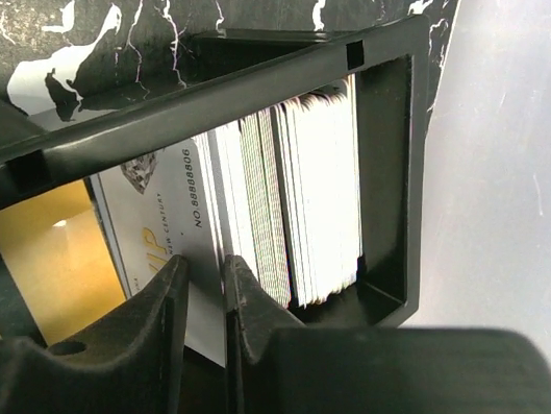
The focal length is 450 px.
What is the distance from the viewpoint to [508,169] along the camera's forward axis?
1.035 feet

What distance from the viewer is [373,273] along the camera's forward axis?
201mm

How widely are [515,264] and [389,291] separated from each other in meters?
0.16

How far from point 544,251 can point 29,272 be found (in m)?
0.30

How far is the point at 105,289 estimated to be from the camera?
6.72 inches

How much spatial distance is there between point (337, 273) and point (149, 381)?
0.13 meters

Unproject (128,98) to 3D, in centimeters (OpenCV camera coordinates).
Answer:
(-5.2, -3.8, 15.4)

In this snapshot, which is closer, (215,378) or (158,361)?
(158,361)

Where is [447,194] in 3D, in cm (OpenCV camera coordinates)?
(12.6, -0.9, 34.9)

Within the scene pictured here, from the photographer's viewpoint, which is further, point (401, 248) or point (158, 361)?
point (401, 248)

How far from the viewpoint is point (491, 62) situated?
0.32 meters

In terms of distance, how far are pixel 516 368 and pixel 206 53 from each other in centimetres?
16.6

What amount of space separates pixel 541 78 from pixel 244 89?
0.850 ft

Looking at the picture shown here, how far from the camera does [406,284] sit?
0.631 feet

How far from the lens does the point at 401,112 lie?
160 millimetres

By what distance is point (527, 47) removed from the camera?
30.1 cm

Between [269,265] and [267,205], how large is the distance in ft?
0.07

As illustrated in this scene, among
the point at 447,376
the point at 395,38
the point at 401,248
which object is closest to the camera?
the point at 447,376

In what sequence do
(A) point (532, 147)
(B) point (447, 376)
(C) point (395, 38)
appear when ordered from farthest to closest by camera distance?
(A) point (532, 147) → (C) point (395, 38) → (B) point (447, 376)

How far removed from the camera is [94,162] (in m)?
0.09

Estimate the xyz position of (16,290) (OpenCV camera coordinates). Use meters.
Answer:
(-0.090, 0.029, 0.147)

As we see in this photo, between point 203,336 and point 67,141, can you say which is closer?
point 67,141

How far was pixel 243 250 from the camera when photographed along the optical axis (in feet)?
0.49
